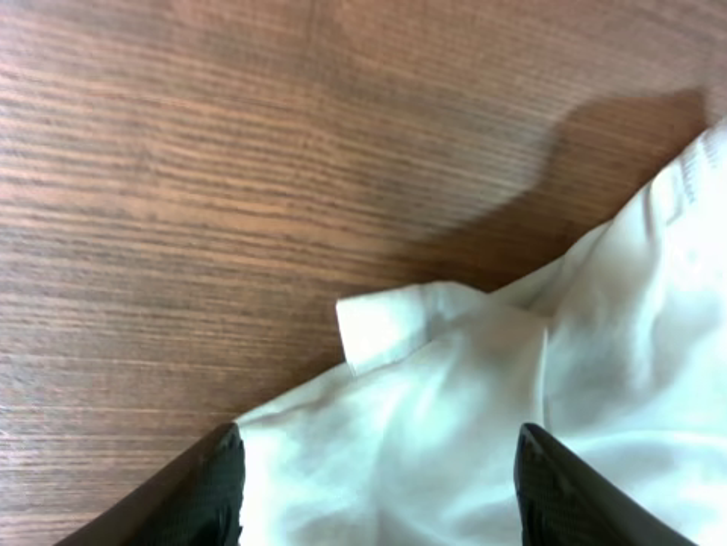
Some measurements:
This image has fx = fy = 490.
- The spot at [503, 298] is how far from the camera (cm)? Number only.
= 16.5
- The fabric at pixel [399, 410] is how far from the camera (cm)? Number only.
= 15.2
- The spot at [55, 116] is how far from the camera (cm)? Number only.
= 12.2
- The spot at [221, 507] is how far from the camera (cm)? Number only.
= 8.4
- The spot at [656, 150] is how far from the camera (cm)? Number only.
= 16.9
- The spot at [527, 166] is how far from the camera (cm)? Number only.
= 15.8
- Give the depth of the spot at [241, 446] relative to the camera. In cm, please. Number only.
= 9.5
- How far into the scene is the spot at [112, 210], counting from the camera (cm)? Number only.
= 13.0
